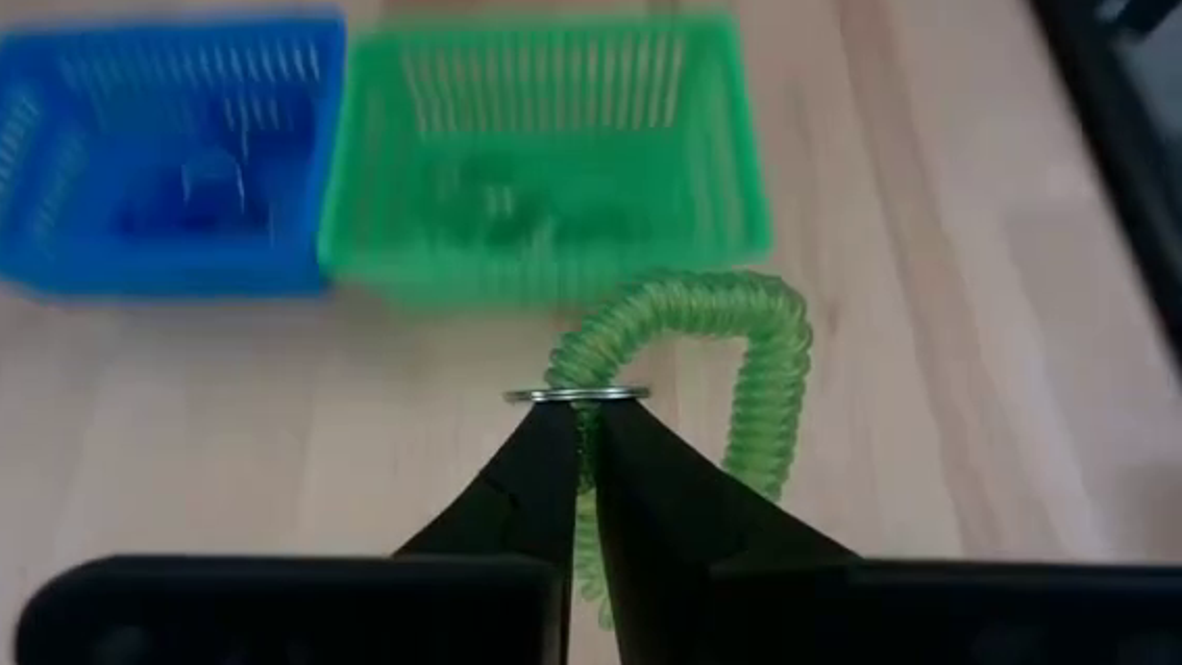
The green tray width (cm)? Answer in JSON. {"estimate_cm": 15.0}
